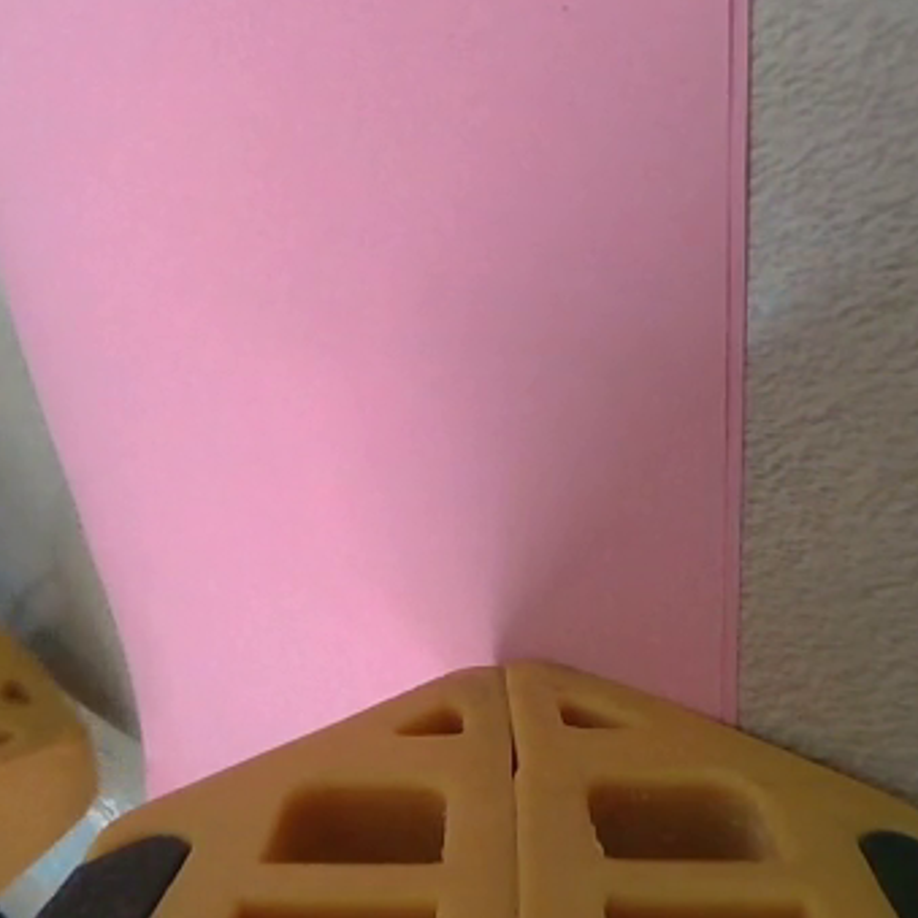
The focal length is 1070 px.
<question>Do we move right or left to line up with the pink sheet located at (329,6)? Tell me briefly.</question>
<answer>Relative to the gripper, the pink sheet located at (329,6) is on the left.</answer>
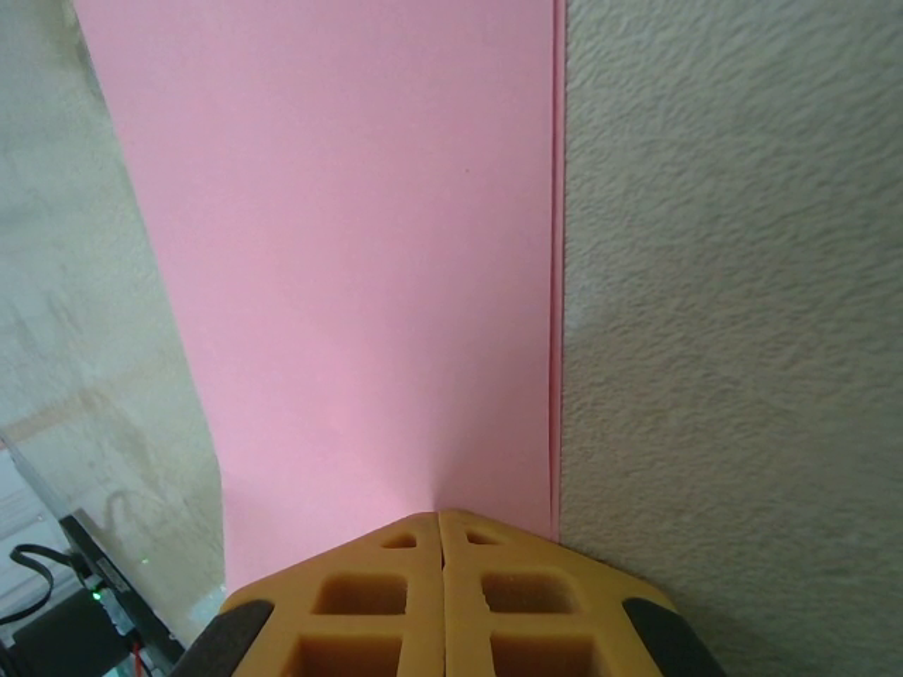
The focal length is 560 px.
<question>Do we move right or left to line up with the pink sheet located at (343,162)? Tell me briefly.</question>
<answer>Relative to the gripper, the pink sheet located at (343,162) is on the left.</answer>
